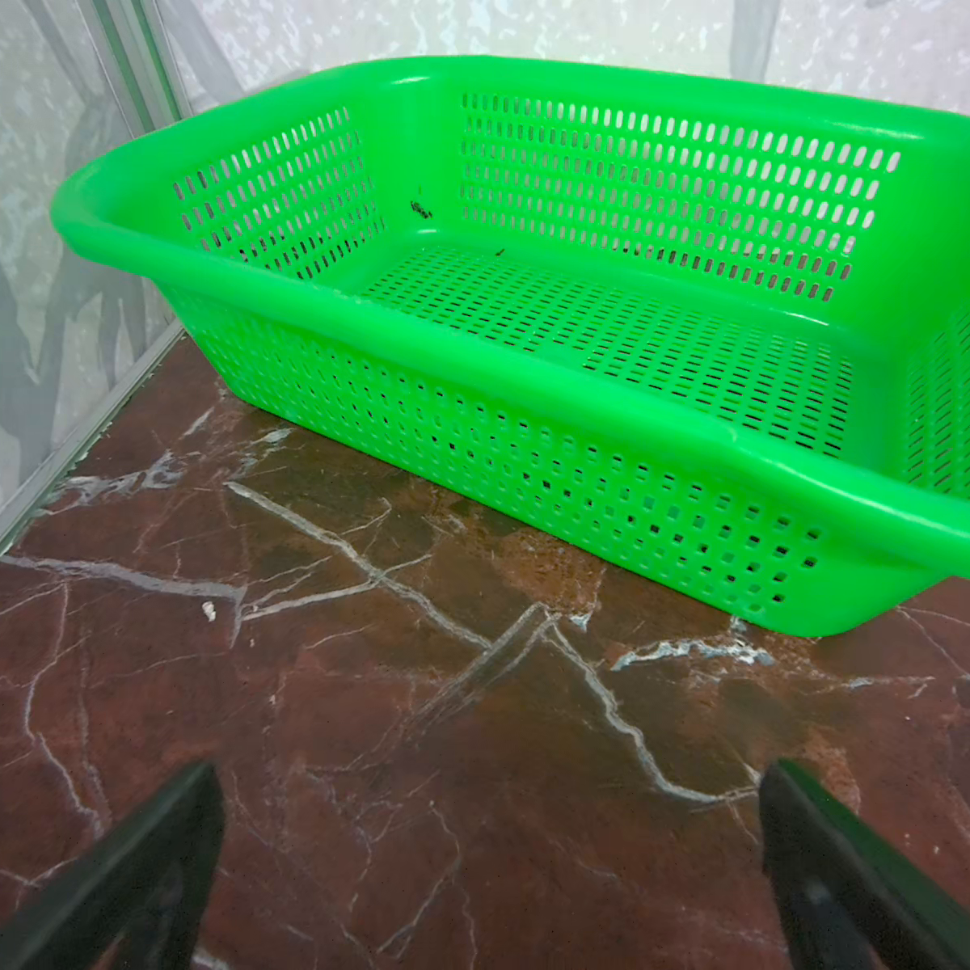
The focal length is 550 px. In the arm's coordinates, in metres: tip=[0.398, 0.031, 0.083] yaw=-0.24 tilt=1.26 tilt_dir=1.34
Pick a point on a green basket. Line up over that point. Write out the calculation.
Green basket: at (814, 348)
Spot straight below the gripper: (494, 896)
Gap right in the image ≈ 0.175 m
Gap up in the image ≈ 0.224 m
Image right, in the arm's axes = (cos(yaw), sin(yaw)) = (cos(-0.24), sin(-0.24)) = (0.971, -0.238)
Image up, in the arm's axes = (-sin(yaw), cos(yaw)) = (0.238, 0.971)
Move = gap right * image right + gap up * image up = 0.175 * (0.971, -0.238) + 0.224 * (0.238, 0.971) = (0.223, 0.176) m
New position = tip + move = (0.398, 0.031) + (0.223, 0.176) = (0.621, 0.207) m
Length of the move = sqrt(0.223^2 + 0.176^2) = 0.284 m
Already lined up (within 0.02 m)? 0.284 >= 0.02, so no
